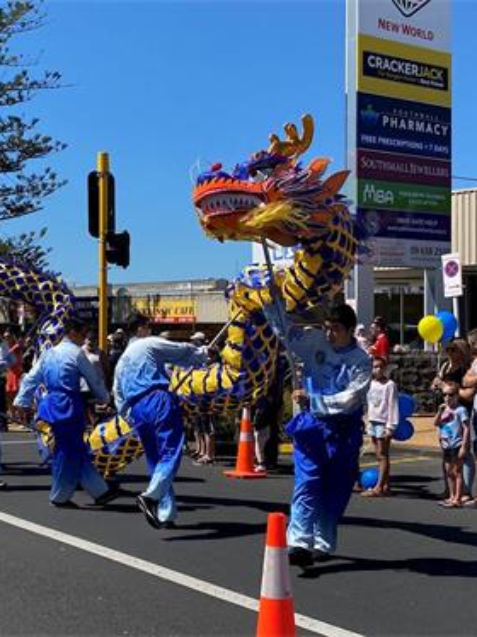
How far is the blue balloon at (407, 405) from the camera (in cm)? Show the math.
Endpoints: (405, 392), (405, 418)
True size ≈ 26.8 cm
Size in the image = 418 - 392 = 26 px
Focal length ≈ 930 px
Depth = focal length · true size / size in the image = 930 · 26.8 / 26 = 958.6 cm
